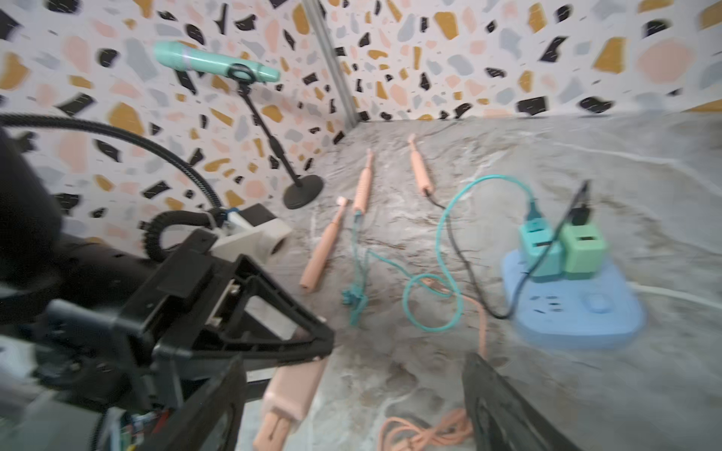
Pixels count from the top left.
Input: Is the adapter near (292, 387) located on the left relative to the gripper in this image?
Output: Yes
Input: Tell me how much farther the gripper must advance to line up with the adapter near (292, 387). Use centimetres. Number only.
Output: 2.3
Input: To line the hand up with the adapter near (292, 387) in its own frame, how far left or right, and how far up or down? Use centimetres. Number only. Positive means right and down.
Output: -3.5, 4.7
